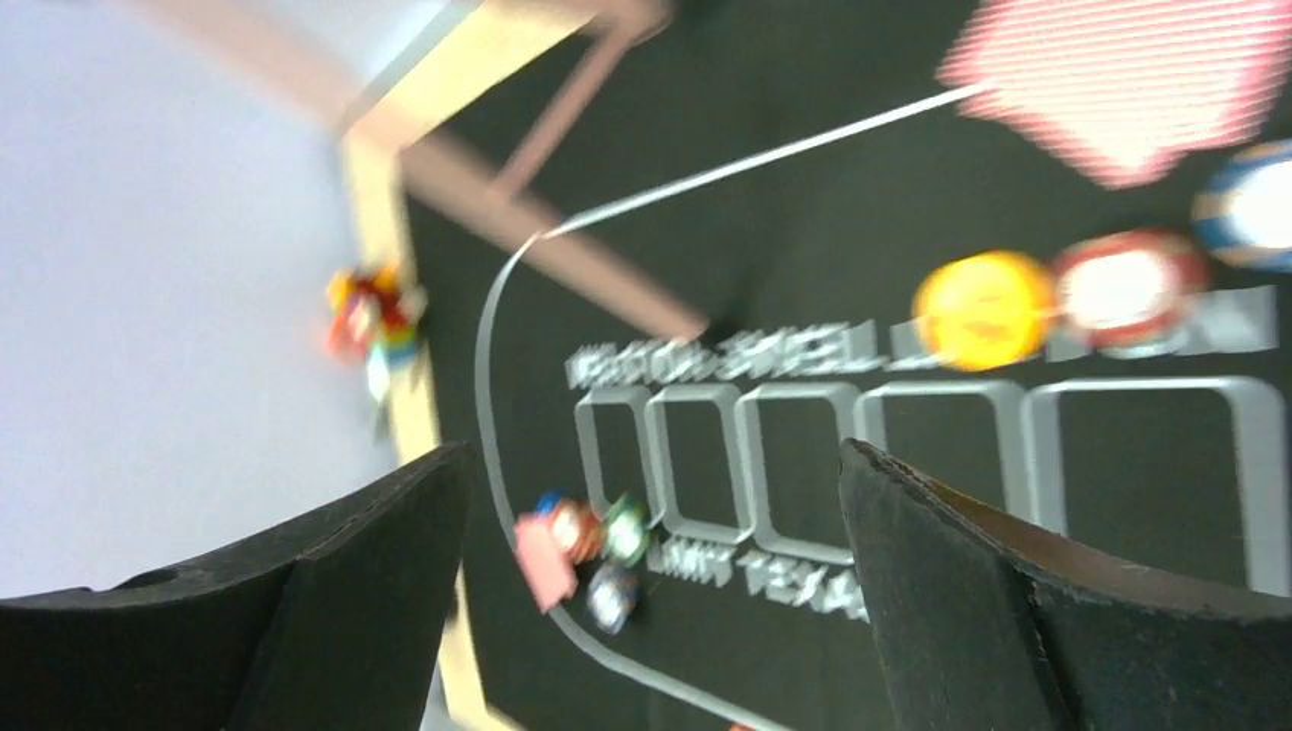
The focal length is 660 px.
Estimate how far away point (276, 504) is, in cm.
74.8
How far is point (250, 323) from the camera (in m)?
0.73
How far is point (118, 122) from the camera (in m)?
0.66
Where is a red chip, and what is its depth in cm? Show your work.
Position in the image: (1128, 274)
Endpoints: (1122, 234), (1140, 343)
Span in the image = √((1140 − 1122)² + (343 − 234)²) = 110 px
Physical span ≈ 4.0 cm
Distance = focal length × physical span / span in the image = 660 × 4.0 / 110 = 24.0 cm
